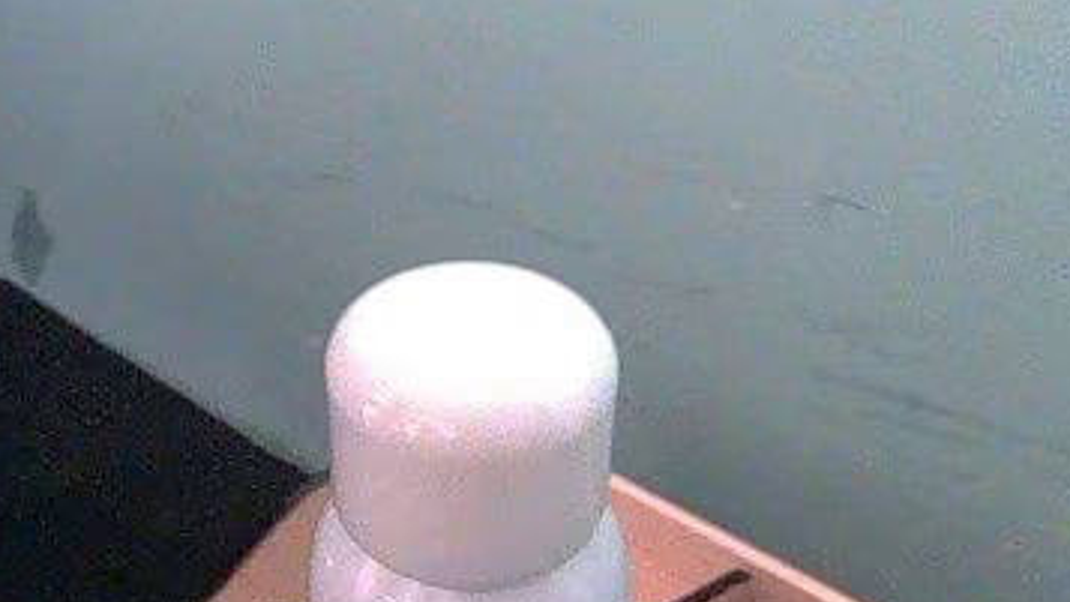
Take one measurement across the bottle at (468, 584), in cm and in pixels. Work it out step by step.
Actual size ≈ 3.7 cm
Opposite edges: (313, 584), (627, 584)
Apparent size = 627 - 313 = 314 px
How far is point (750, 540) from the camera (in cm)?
45.0
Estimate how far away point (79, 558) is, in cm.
56.7
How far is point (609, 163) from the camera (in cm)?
46.1
